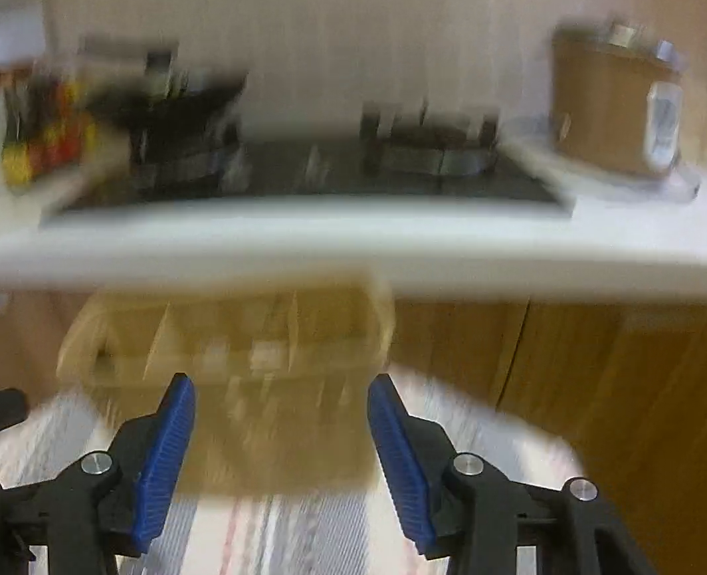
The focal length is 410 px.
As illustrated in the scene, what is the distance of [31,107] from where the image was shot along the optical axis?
0.651 m

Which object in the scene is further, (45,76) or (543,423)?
(45,76)

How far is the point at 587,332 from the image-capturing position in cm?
42.8

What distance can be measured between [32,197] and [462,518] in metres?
0.869

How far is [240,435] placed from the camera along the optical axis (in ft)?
0.714

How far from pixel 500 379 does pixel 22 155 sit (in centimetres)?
96.9

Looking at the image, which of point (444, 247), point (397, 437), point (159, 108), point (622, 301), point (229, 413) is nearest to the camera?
point (397, 437)

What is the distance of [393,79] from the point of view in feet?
2.675

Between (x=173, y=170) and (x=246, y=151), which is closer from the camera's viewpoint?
(x=173, y=170)

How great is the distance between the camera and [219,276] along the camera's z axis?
394 millimetres

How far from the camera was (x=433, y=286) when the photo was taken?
1.259ft

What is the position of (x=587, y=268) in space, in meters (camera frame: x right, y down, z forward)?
(0.234, -0.018, 0.360)

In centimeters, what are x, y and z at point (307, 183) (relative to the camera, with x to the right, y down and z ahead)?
(-5.7, -13.2, 50.9)

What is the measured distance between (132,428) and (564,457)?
1.060 feet

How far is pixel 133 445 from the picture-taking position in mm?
81

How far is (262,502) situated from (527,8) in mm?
1000

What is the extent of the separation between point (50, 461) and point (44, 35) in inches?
42.56

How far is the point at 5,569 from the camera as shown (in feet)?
0.138

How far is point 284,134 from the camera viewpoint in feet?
2.566

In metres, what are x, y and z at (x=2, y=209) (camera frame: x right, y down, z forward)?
(-0.668, -0.155, 0.566)

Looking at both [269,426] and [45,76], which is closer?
[269,426]

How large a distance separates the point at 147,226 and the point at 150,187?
16.0 cm

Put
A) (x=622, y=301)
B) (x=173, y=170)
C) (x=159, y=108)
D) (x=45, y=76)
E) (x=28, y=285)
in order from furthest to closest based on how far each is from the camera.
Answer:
(x=45, y=76), (x=173, y=170), (x=159, y=108), (x=28, y=285), (x=622, y=301)
